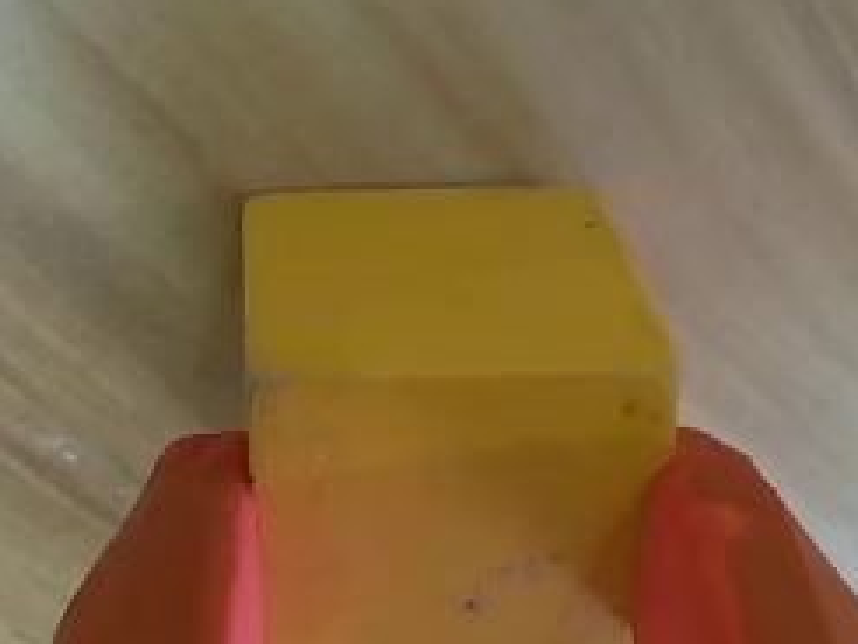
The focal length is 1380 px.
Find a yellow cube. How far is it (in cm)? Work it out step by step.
Pixel: (443, 456)
Edges: (250, 446), (674, 437)
Size in the image = √((674 - 250)² + (446 - 437)²) = 424 px
True size ≈ 3.9 cm
Depth = focal length × true size / size in the image = 1380 × 3.9 / 424 = 12.7 cm
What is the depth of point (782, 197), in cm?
16.2
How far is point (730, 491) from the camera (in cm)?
12.4
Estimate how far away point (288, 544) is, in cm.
13.2
